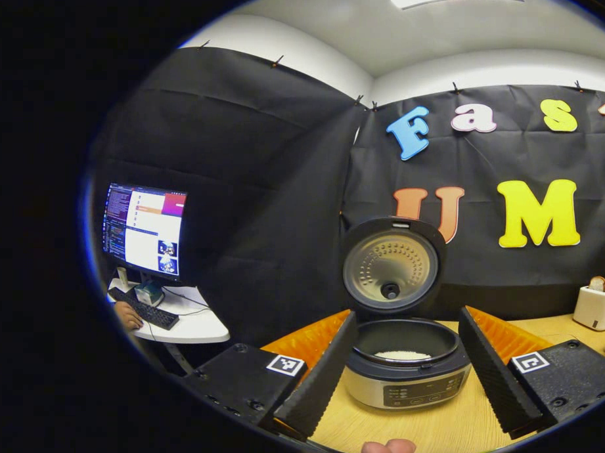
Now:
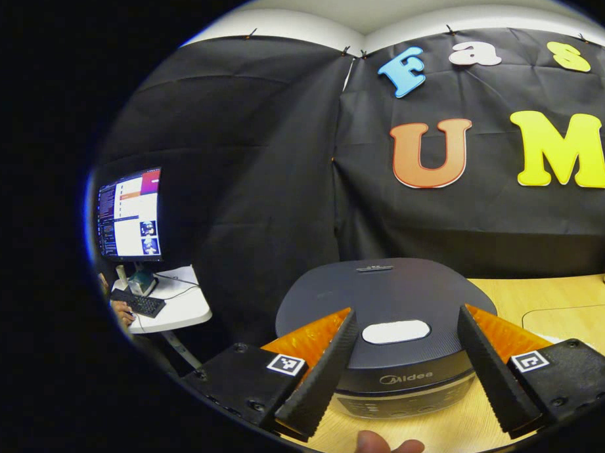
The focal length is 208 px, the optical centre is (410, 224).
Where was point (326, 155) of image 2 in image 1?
[335, 208]
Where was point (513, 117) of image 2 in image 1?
[499, 187]
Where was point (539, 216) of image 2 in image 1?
[516, 272]
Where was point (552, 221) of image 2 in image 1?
[526, 275]
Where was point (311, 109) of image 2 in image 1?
[325, 161]
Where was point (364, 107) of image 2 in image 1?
[371, 165]
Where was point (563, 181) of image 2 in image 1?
[537, 242]
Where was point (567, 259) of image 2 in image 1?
[540, 305]
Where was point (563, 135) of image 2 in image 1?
[540, 202]
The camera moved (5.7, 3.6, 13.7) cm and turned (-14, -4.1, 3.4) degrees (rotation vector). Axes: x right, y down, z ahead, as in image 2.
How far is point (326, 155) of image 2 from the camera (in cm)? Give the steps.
Same point in image 1: (335, 208)
Lens distortion: too large to triangulate
Depth by eye: about 87.2 cm
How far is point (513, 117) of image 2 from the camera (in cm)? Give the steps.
Same point in image 1: (499, 187)
Lens distortion: too large to triangulate
Depth by eye: about 56.0 cm
